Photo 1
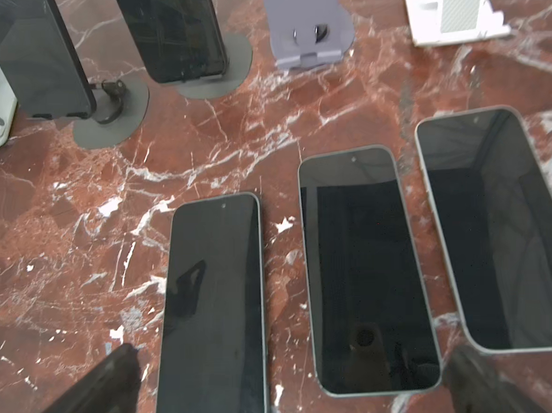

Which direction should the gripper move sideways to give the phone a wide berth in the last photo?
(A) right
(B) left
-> (B) left
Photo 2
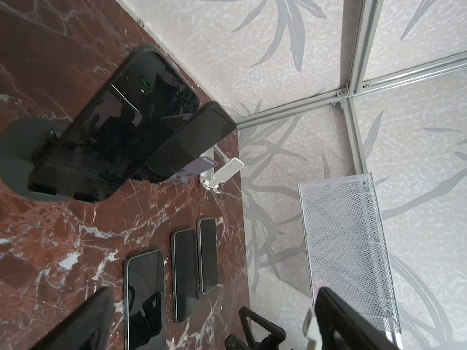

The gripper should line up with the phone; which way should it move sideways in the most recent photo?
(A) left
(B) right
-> (A) left
